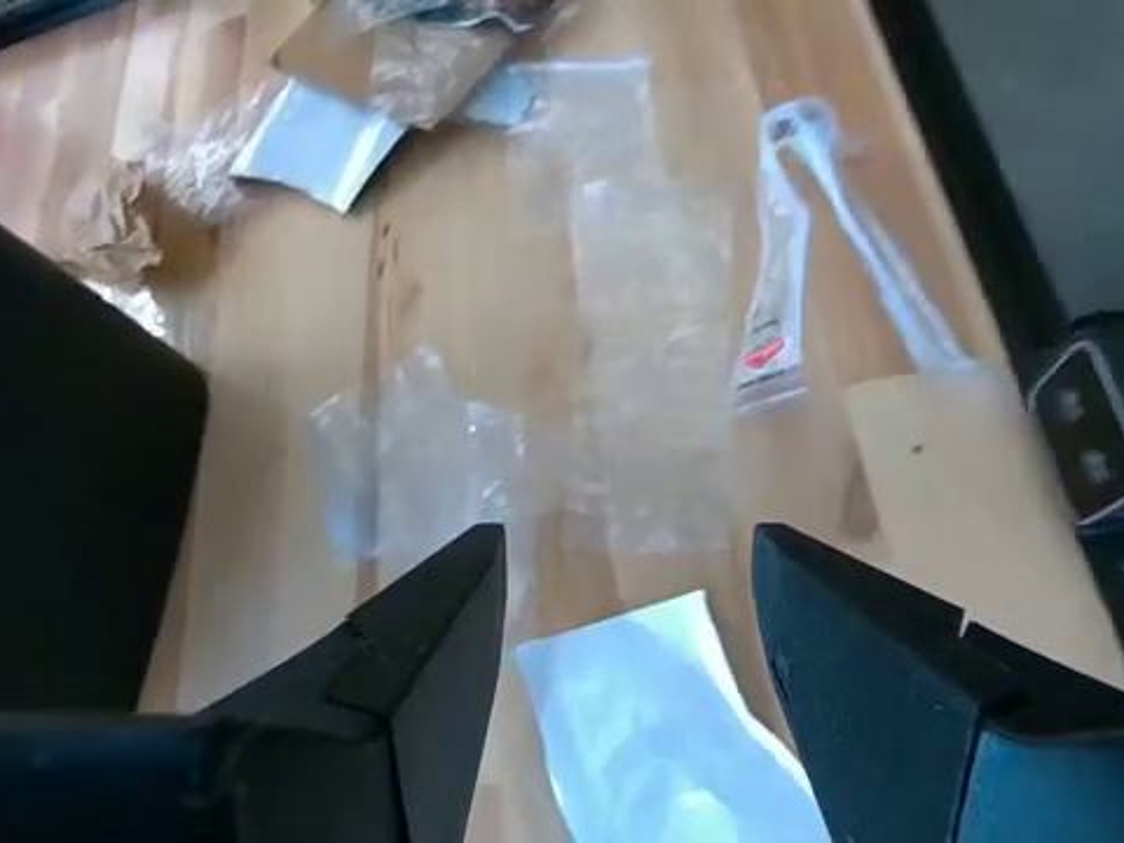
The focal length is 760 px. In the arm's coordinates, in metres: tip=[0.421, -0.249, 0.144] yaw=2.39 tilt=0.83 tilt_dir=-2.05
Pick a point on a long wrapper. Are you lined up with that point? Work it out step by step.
Long wrapper: pixel (785, 307)
Spot straight below the gripper: (721, 681)
Error right in the picture: about 0.036 m
Error up in the picture: about 0.130 m
Picture right, in the arm's axes = (cos(yaw), sin(yaw)) = (cos(2.39), sin(2.39)) = (-0.731, 0.683)
Picture up, in the arm's axes = (-sin(yaw), cos(yaw)) = (-0.683, -0.731)
Move = error right * picture right + error up * picture up = 0.036 * (-0.731, 0.683) + 0.130 * (-0.683, -0.731) = (-0.115, -0.070) m
Target = tip + move = (0.421, -0.249) + (-0.115, -0.070) = (0.306, -0.319) m
Distance to move = sqrt((-0.115)^2 + (-0.070)^2) = 0.135 m
Lined up (within 0.02 m)? 0.135 >= 0.02, so no
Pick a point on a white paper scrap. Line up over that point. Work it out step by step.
White paper scrap: pixel (656, 706)
Spot straight below the gripper: (721, 681)
Error right in the picture: about -0.020 m
Error up in the picture: about -0.006 m
Picture right, in the arm's axes = (cos(yaw), sin(yaw)) = (cos(2.39), sin(2.39)) = (-0.731, 0.683)
Picture up, in the arm's axes = (-sin(yaw), cos(yaw)) = (-0.683, -0.731)
Move = error right * picture right + error up * picture up = -0.020 * (-0.731, 0.683) + (-0.006) * (-0.683, -0.731) = (0.019, -0.009) m
Target = tip + move = (0.421, -0.249) + (0.019, -0.009) = (0.440, -0.258) m
Distance to move = sqrt(0.019^2 + (-0.009)^2) = 0.021 m
Already lined up (within 0.02 m)? 0.021 >= 0.02, so no
